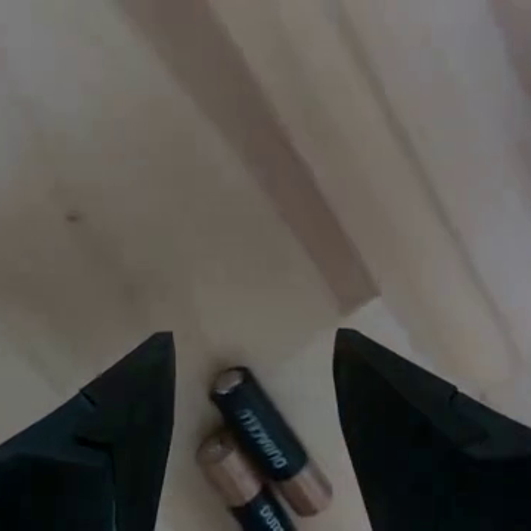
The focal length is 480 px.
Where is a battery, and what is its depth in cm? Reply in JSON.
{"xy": [263, 434], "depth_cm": 13.3}
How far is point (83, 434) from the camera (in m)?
0.063
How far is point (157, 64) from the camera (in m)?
0.115
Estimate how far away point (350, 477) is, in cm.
14.8
